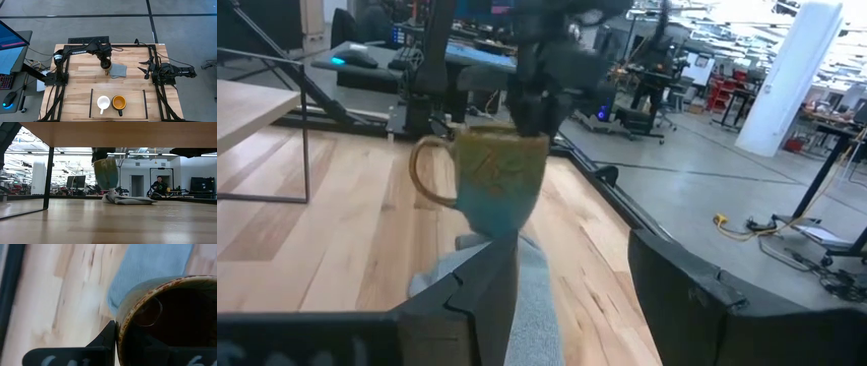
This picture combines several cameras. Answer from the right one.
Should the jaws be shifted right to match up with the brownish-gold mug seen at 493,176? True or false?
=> False
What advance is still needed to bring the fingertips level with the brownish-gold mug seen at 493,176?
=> 8.6 inches
